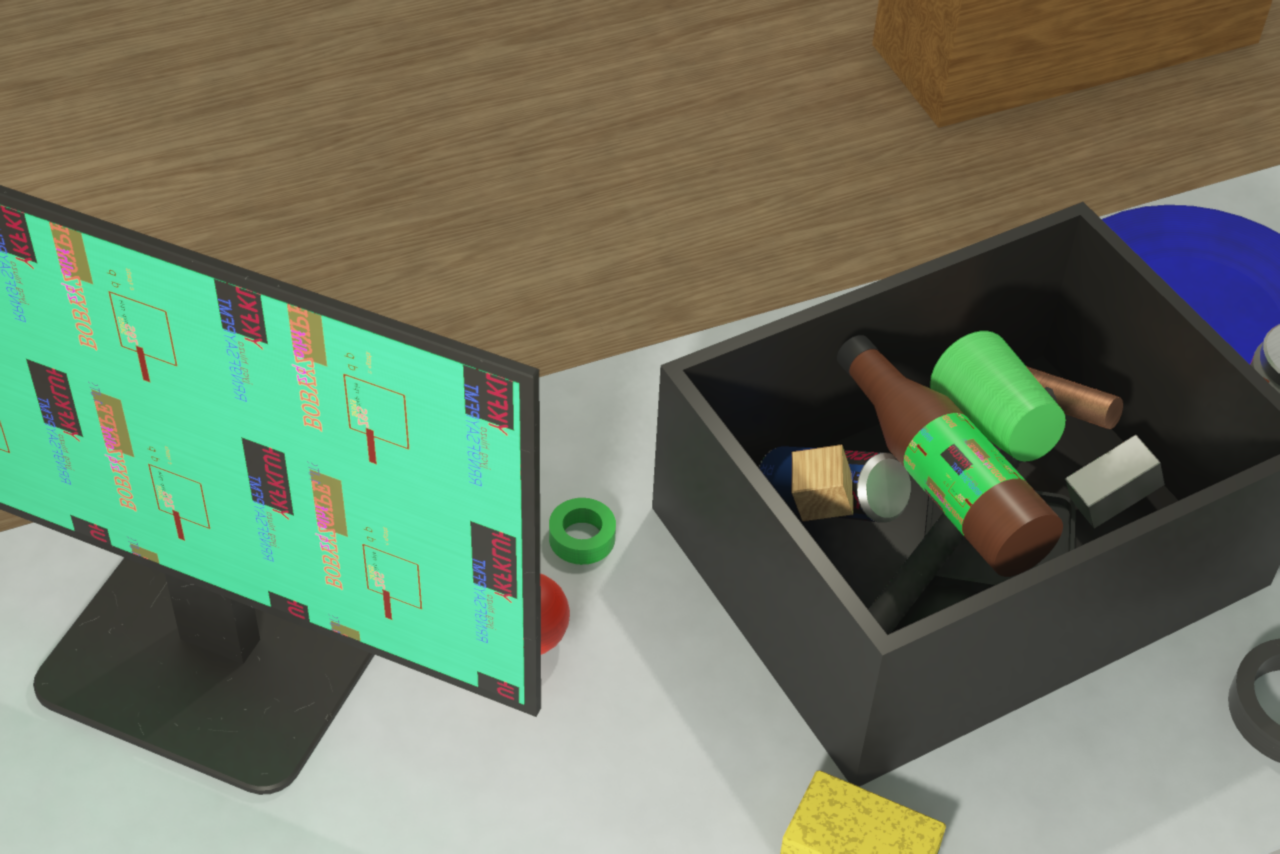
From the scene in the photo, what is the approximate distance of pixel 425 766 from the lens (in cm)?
146.9

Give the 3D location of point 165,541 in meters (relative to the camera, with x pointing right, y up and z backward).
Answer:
(-0.333, -0.080, -1.410)

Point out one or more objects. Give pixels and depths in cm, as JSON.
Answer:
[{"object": "cup", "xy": [999, 395], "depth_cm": 149.3}, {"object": "bottle", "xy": [955, 464], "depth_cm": 146.3}]

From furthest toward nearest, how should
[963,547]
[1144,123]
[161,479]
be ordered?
1. [1144,123]
2. [963,547]
3. [161,479]

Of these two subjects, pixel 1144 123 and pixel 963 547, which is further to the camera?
pixel 1144 123

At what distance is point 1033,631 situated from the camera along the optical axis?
1.437 m

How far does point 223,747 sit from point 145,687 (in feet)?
0.270

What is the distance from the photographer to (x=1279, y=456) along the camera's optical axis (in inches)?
57.92

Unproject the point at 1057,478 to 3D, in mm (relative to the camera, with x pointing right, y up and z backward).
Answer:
(347, -43, -1670)

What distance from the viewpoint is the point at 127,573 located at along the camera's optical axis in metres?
1.564

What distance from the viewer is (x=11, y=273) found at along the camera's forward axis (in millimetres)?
1254

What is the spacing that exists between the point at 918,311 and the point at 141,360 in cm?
64.5

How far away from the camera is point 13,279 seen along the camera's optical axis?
4.128ft

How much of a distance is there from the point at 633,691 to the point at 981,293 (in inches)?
17.27

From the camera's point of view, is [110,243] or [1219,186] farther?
[1219,186]

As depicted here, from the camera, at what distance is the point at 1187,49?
3.269 meters

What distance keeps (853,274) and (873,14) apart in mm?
629

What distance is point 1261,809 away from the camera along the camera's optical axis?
1.469m
